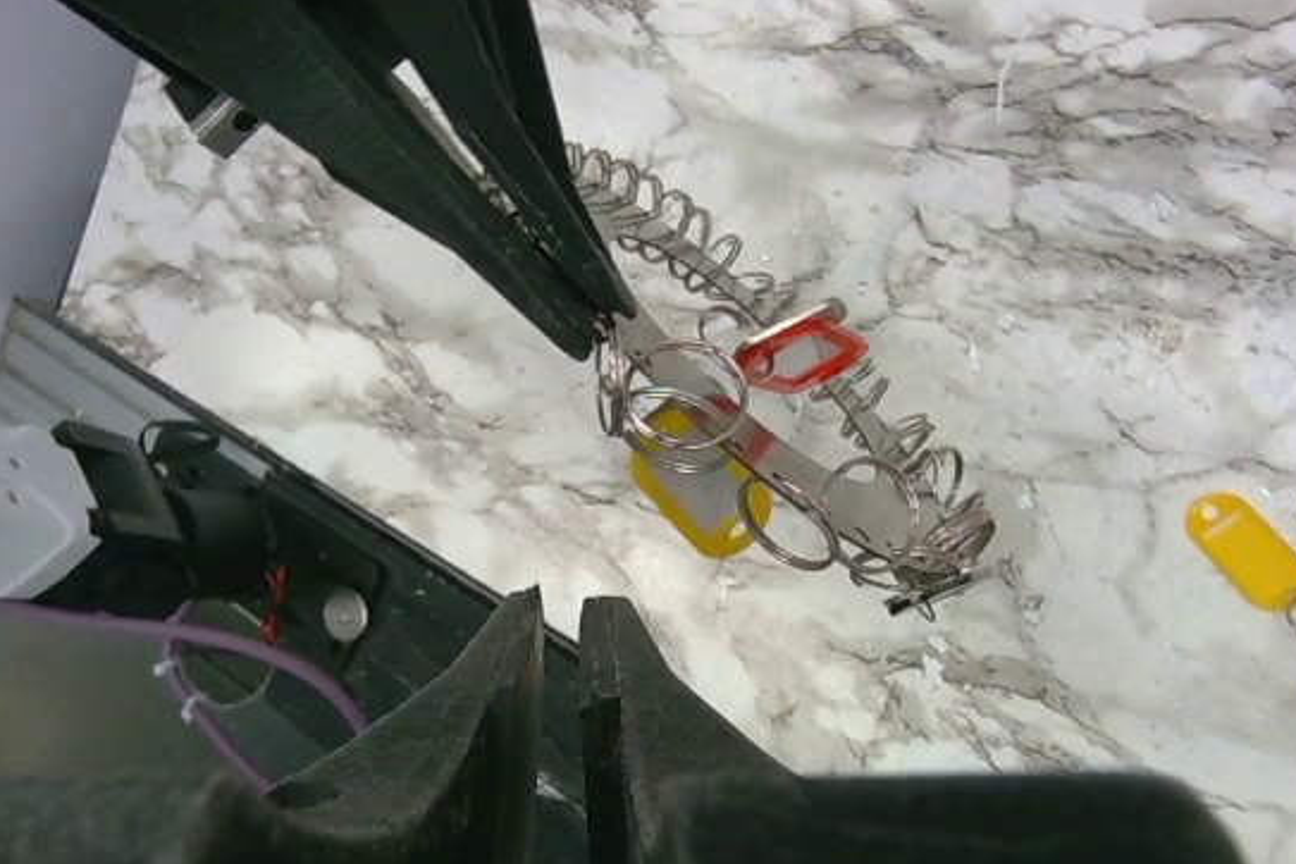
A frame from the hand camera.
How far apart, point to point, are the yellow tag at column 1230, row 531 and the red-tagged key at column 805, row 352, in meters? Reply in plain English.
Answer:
Roughly 0.251 metres in a straight line.
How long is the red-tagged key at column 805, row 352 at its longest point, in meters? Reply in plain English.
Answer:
Probably 0.023 metres.
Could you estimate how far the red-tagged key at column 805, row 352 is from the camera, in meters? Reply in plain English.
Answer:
I'd say 0.185 metres.
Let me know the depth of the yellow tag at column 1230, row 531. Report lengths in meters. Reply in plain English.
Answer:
Roughly 0.343 metres.
